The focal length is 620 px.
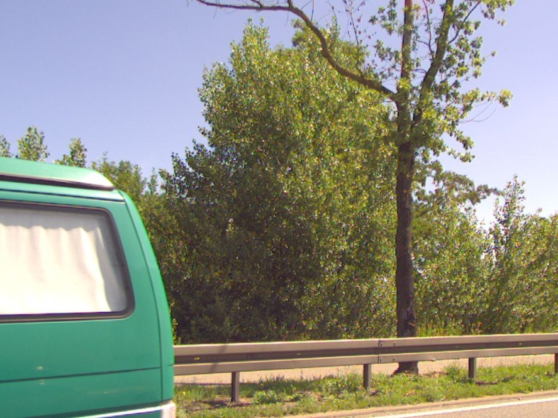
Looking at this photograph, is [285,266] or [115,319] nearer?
[115,319]

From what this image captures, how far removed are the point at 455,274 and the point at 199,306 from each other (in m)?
15.0

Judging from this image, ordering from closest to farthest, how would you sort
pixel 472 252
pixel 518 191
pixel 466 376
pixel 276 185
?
pixel 466 376
pixel 276 185
pixel 472 252
pixel 518 191

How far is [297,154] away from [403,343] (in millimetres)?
6699

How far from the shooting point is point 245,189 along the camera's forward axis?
14660 mm

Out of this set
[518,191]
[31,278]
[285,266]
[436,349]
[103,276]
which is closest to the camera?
[31,278]

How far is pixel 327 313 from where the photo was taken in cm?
1374

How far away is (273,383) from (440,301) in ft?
34.3

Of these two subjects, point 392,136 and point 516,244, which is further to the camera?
point 516,244

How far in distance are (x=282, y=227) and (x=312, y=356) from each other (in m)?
6.36

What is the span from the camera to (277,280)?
578 inches

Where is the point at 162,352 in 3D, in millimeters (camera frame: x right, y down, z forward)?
(-554, 656, 2880)

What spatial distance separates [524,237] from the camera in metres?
22.0

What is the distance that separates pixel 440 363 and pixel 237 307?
7661 millimetres

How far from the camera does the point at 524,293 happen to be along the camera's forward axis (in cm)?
1889

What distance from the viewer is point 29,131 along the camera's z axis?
13.2m

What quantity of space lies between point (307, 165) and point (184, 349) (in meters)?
9.74

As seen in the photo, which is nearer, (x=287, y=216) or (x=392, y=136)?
(x=392, y=136)

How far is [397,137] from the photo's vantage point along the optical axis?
961cm

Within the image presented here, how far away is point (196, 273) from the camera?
10.5 feet

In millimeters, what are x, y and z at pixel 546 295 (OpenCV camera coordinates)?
(9136, 2843, 21285)

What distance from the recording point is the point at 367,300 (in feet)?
48.2

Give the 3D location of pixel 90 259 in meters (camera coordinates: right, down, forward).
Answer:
(-0.89, 0.23, 2.88)
